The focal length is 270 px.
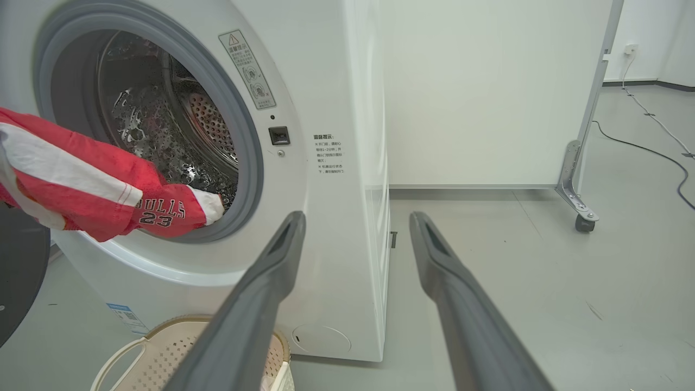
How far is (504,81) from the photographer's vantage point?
618mm

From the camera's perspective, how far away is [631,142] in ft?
3.471

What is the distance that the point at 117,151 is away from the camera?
24.0 cm

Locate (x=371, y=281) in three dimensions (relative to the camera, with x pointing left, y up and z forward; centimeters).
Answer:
(-3.3, -8.0, 33.0)

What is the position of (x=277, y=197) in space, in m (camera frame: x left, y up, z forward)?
(0.076, 0.021, 0.300)

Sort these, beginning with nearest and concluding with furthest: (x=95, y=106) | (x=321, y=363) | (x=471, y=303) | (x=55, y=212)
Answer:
(x=471, y=303) → (x=55, y=212) → (x=95, y=106) → (x=321, y=363)

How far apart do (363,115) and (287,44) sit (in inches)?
3.26

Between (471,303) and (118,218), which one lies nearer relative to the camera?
(471,303)

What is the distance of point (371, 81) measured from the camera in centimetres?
29.9

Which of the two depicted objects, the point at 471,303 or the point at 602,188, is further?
the point at 602,188

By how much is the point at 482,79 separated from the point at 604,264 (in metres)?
0.493

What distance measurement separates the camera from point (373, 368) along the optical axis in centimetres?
44.3

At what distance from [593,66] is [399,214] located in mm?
559

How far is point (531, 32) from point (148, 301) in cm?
90.4

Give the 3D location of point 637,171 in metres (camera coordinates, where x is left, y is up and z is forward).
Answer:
(-0.992, 0.151, 0.861)

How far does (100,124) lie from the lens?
35.2 centimetres

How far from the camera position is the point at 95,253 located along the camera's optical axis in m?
0.391

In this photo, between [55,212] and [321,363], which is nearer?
[55,212]

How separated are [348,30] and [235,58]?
0.332ft

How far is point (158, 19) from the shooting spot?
219 millimetres

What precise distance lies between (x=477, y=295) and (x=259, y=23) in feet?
0.775

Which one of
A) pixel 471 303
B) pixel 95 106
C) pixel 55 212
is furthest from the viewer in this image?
pixel 95 106

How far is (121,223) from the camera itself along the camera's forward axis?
0.773ft
